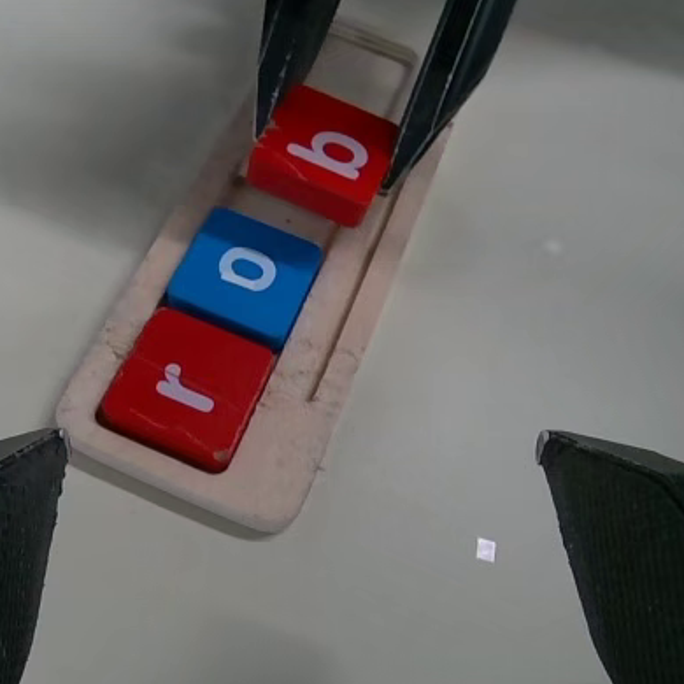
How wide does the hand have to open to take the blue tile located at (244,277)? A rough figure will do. 3 cm
